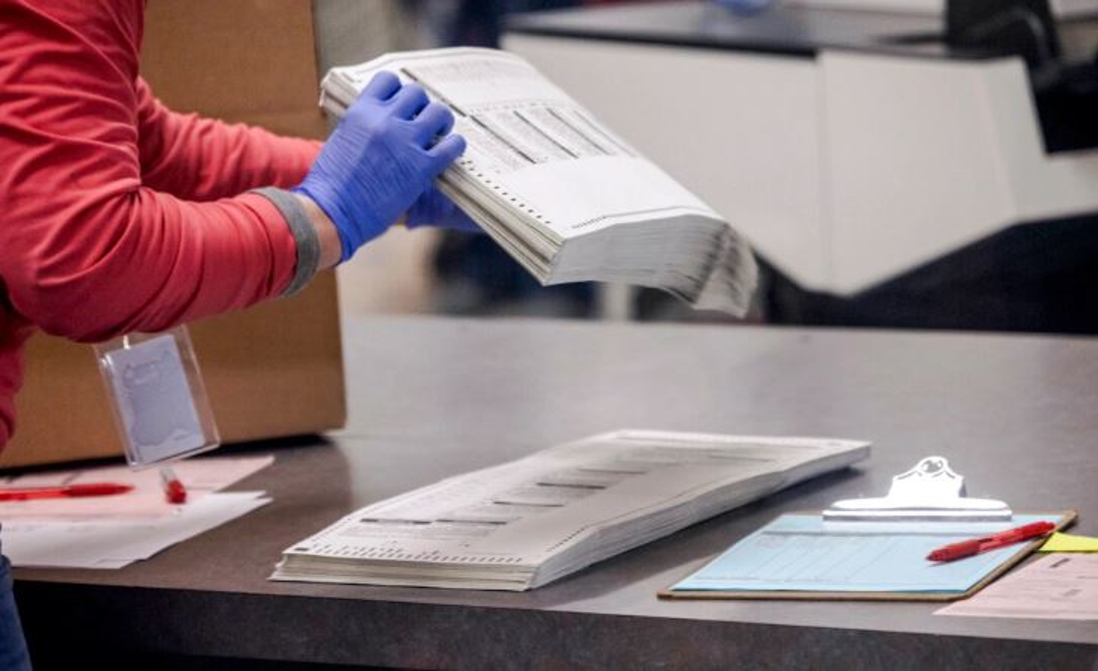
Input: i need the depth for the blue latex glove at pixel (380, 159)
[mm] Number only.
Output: 1765
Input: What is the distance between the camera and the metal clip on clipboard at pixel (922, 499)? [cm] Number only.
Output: 174.2
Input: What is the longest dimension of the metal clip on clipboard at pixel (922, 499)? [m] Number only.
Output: 0.115
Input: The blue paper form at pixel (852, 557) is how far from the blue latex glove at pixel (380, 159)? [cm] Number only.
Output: 40.2
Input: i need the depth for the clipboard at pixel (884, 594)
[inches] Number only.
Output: 62.3
